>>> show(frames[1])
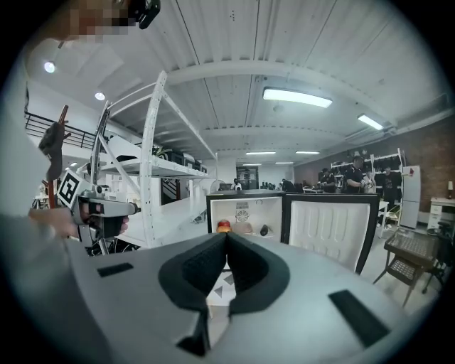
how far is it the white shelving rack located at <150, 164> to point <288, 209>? The vector from the white shelving rack located at <150, 164> to point <288, 209> has a length of 0.70 m.
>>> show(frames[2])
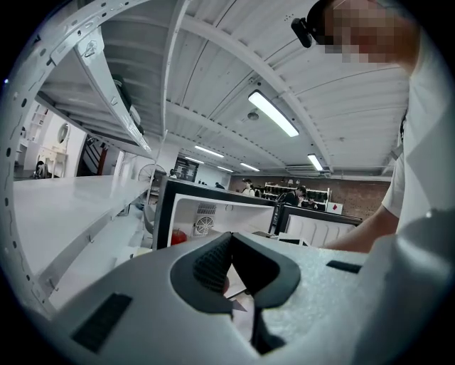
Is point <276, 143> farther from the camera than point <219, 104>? Yes.
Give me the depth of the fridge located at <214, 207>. As far as I can tell, the fridge located at <214, 207> is 0.50 m from the camera.
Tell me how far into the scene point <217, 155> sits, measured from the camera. The image puts point <217, 155> at a depth of 4.17 m.
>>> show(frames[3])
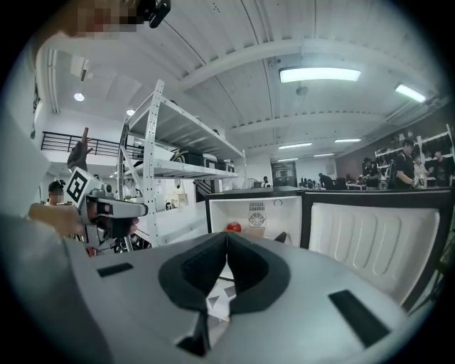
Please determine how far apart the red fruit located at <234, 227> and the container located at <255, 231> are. In the real scene, the red fruit located at <234, 227> and the container located at <255, 231> are separated by 0.12 m, point to point.
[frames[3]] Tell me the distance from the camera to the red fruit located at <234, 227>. The red fruit located at <234, 227> has a depth from the camera of 0.58 m.
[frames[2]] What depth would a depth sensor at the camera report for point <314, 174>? The z-distance from the camera to point <314, 174> is 3.62 m.
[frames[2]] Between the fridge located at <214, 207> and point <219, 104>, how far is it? Measured point to point, point <219, 104> and the fridge located at <214, 207> are 2.30 m apart.
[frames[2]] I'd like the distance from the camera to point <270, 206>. The range from the camera to point <270, 206> is 0.41 m.
